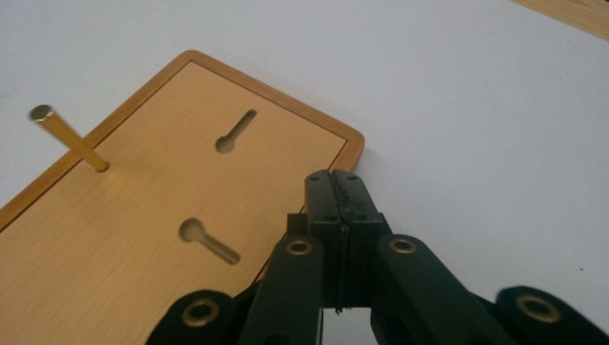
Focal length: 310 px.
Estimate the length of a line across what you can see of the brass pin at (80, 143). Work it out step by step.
Actual size: about 3.8 cm
Edges: (35, 108), (108, 165)
Size in the image = sqrt((108 - 35)^2 + (165 - 108)^2) = 93 px
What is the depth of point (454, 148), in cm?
18.6
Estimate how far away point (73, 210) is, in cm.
13.7
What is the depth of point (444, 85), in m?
0.210
